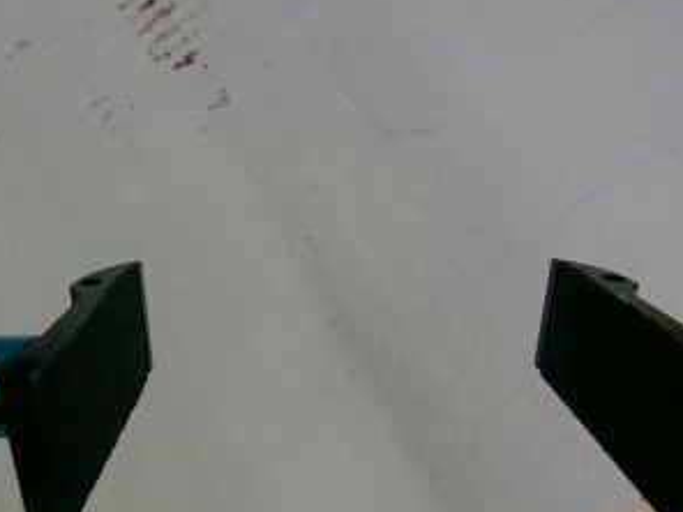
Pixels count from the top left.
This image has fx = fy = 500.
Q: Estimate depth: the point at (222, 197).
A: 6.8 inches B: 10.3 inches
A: B
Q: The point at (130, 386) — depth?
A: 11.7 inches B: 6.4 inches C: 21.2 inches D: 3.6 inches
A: D
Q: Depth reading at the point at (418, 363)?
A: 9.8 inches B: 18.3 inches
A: A
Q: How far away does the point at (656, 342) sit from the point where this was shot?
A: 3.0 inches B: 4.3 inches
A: A
